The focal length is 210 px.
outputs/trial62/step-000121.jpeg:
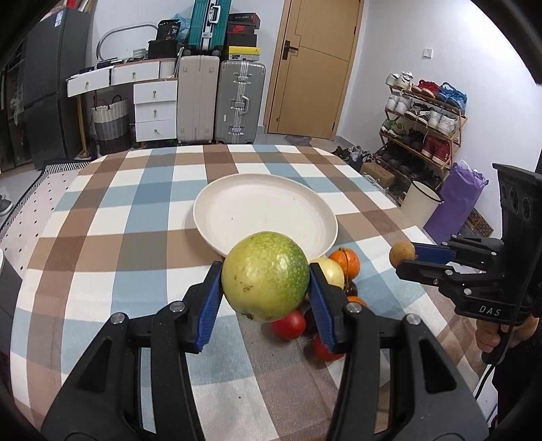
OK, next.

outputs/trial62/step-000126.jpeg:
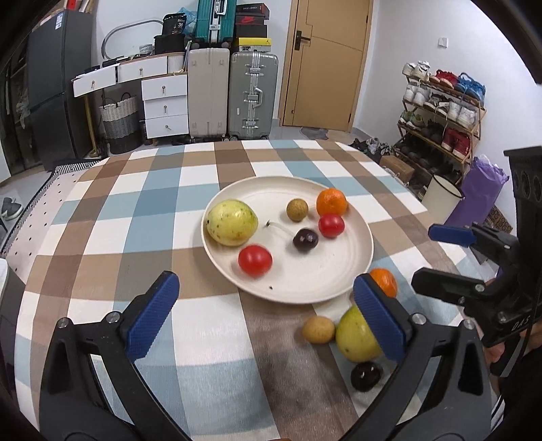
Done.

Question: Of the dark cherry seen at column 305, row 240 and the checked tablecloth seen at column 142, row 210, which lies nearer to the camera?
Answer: dark cherry

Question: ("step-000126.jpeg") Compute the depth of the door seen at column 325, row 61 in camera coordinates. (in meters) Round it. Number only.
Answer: 1.71

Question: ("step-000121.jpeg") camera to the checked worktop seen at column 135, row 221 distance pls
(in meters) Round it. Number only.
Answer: 0.26

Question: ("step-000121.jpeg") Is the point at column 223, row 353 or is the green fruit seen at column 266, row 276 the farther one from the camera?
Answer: point at column 223, row 353

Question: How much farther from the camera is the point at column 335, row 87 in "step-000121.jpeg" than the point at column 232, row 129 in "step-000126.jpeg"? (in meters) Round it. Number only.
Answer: 0.60

